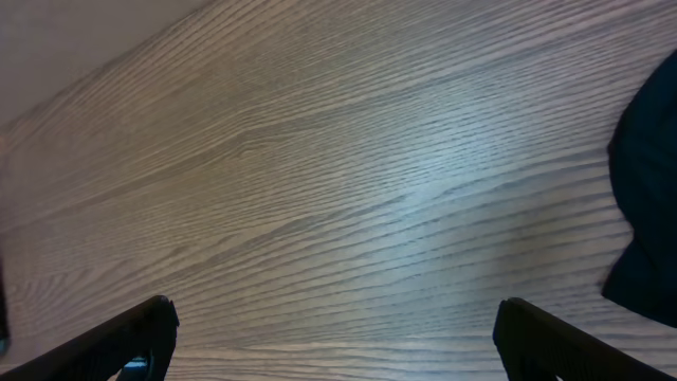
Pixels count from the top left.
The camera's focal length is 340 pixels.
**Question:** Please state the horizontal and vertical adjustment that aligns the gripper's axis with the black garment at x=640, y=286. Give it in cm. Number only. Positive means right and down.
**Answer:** 20.6, 8.4

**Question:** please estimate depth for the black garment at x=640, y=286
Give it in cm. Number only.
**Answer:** 23.0

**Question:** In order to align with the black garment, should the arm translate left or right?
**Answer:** right

